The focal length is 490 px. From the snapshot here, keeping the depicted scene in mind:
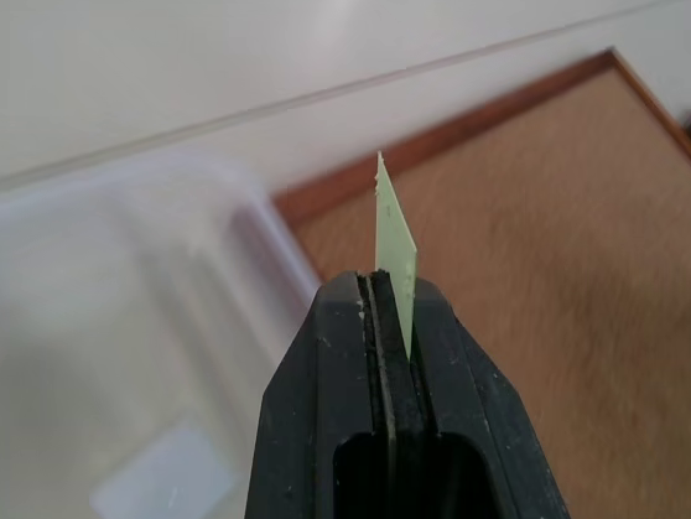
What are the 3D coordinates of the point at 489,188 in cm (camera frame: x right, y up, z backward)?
(9.1, 4.5, -31.3)

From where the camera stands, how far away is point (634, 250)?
353 millimetres

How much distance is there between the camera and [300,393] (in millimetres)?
65

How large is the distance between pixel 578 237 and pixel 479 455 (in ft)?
1.01

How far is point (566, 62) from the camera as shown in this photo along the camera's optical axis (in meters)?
0.45

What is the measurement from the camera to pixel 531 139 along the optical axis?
1.174ft

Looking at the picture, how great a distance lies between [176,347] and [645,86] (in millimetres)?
518

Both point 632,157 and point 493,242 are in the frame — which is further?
point 632,157

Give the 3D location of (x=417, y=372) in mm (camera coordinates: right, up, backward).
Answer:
(10, -16, -68)

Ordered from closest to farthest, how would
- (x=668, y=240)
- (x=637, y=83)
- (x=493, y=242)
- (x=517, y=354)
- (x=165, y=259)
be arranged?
(x=165, y=259) < (x=517, y=354) < (x=493, y=242) < (x=668, y=240) < (x=637, y=83)

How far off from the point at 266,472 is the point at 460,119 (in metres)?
0.32

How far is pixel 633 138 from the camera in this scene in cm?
42.1

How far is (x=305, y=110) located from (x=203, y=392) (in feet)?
0.56

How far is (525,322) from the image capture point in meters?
0.27

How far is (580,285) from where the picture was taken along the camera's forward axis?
31.0 centimetres

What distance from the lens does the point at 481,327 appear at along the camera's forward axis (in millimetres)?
256

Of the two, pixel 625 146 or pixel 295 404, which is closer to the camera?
pixel 295 404

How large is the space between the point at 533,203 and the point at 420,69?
0.419ft

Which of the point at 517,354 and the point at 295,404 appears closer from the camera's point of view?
the point at 295,404

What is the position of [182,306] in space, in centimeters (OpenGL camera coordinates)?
(-7.0, -2.0, -20.7)

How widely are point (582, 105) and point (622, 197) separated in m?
0.09

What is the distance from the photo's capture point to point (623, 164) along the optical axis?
397 millimetres

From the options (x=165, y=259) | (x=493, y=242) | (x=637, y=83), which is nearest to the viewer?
(x=165, y=259)
